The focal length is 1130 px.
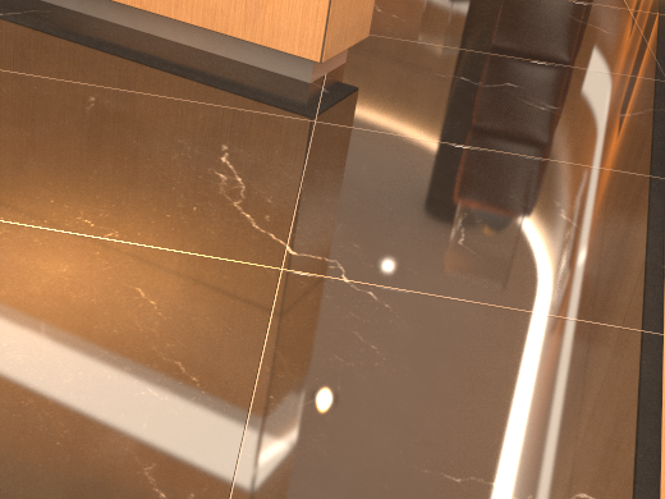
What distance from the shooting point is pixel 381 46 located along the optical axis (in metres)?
4.51

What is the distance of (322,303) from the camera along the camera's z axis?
275 centimetres

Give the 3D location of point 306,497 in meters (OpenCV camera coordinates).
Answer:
(-0.05, 0.47, 2.13)

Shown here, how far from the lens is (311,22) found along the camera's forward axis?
3.89 metres

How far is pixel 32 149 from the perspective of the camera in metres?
3.25

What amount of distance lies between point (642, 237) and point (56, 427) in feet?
6.18

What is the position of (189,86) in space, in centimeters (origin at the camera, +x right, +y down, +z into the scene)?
(-49, -56, 385)

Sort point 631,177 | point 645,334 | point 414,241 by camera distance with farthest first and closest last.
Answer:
1. point 631,177
2. point 414,241
3. point 645,334

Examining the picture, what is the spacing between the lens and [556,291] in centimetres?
299

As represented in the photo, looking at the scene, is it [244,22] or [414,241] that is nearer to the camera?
[414,241]

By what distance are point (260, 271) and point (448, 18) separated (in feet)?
8.14

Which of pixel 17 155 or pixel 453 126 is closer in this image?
pixel 17 155

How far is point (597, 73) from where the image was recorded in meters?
4.61

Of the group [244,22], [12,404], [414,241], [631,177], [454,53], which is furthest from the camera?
[454,53]

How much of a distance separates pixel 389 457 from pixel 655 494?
0.54 m

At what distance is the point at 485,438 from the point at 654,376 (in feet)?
1.77

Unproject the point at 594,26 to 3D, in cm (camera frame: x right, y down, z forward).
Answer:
(116, -99, 519)

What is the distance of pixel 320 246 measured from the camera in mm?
3000

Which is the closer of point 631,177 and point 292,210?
point 292,210

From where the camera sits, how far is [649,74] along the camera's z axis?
15.4ft

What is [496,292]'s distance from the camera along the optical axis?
2.93 m

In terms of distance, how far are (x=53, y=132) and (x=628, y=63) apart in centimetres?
252

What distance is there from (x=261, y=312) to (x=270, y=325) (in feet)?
0.19
